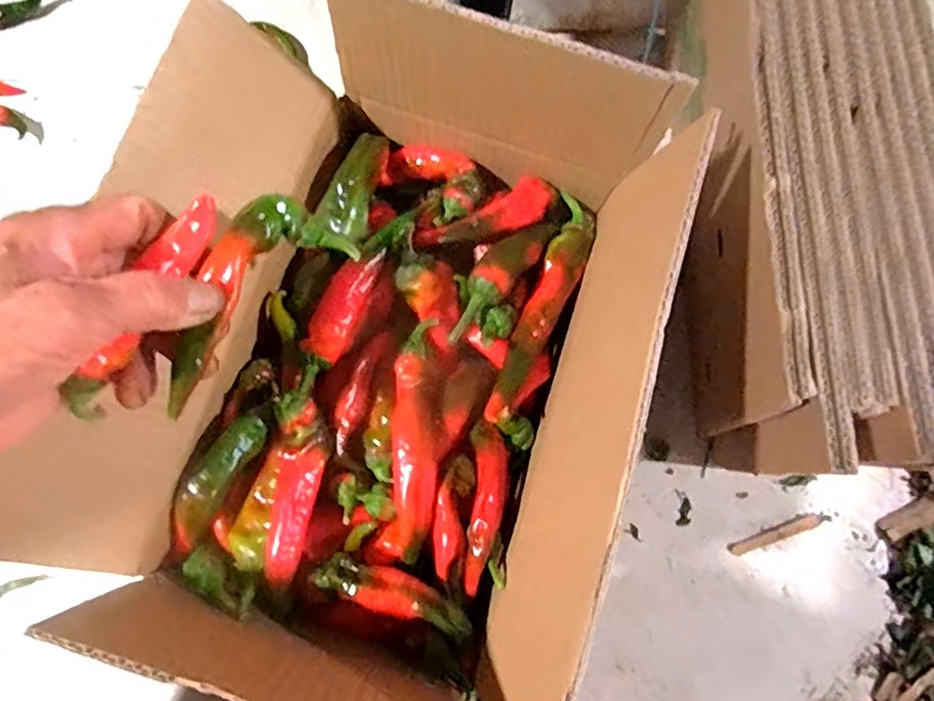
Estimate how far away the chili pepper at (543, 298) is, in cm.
35.8
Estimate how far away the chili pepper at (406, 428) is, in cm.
33.0
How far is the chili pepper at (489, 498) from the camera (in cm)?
32.7
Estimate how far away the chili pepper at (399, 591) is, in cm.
30.4
